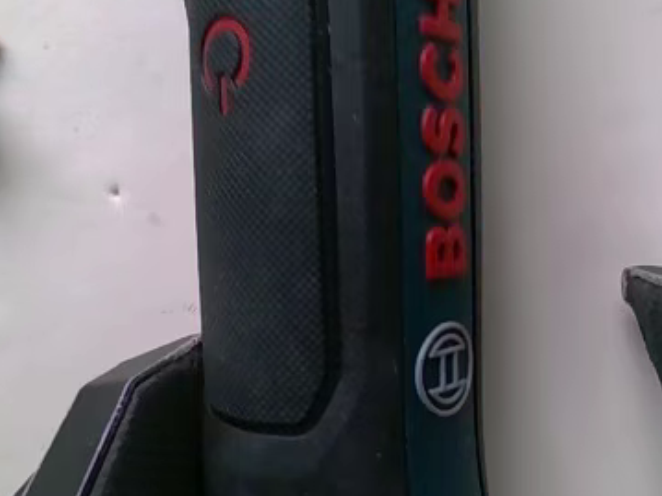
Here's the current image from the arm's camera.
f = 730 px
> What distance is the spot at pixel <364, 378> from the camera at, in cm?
Approximately 8.0 cm.
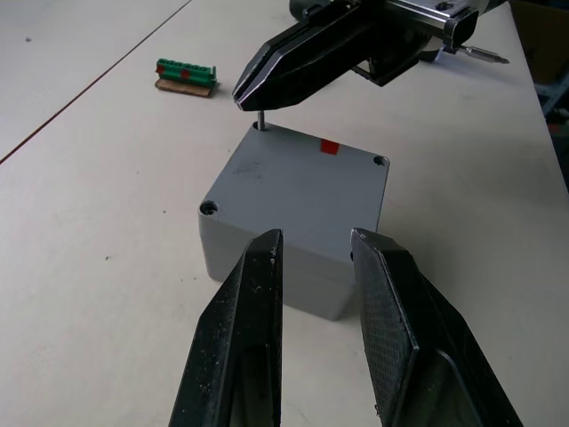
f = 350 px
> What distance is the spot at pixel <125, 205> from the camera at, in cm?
Approximately 21.3 cm.
